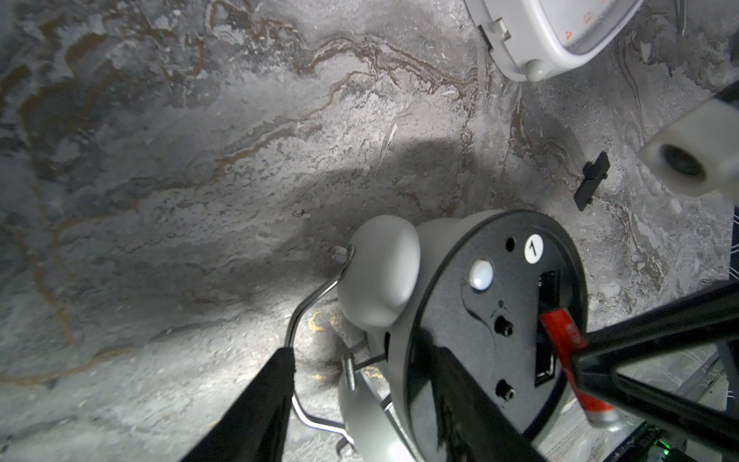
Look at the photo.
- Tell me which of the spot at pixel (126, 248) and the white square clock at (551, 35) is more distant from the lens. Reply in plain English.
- The farther one is the white square clock at (551, 35).
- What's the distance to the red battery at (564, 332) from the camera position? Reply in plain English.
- Looks like 0.125 m.
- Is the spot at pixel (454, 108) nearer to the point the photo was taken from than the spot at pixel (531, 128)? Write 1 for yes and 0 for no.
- 1
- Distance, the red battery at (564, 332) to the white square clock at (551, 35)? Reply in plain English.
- Estimated: 0.142 m.
